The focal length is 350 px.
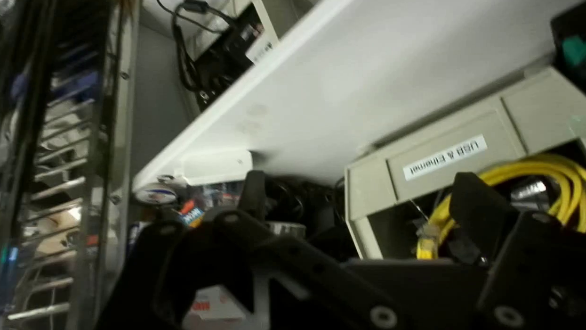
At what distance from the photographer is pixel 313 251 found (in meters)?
0.091

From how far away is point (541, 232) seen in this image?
106 millimetres

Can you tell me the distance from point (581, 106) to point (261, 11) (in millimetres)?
384

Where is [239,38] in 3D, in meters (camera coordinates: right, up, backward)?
(-0.079, 0.186, -0.510)

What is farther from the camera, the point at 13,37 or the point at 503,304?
the point at 13,37

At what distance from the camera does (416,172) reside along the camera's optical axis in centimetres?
29.7

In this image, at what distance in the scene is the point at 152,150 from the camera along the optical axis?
49.3cm

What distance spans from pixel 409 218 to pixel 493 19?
19.3cm

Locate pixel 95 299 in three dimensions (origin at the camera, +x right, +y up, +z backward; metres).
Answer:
(-0.196, -0.134, -0.346)

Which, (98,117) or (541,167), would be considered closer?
(541,167)

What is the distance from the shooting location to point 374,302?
70 millimetres

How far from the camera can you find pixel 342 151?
392 millimetres

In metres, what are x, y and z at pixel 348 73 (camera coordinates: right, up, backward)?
(0.045, 0.074, -0.280)

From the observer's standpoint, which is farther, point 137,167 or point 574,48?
point 137,167

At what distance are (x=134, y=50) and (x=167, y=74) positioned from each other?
8.9 centimetres

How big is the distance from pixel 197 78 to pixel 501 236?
0.519m

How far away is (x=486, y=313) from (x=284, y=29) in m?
0.481

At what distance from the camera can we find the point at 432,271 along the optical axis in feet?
0.301

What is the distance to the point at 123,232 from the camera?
1.287ft

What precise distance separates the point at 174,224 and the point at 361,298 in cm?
6.4

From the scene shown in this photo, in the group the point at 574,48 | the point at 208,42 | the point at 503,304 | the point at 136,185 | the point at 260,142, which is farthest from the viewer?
the point at 208,42

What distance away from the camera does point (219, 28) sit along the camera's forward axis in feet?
1.749

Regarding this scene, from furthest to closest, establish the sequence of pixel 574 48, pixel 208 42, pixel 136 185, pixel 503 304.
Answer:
pixel 208 42 → pixel 136 185 → pixel 574 48 → pixel 503 304
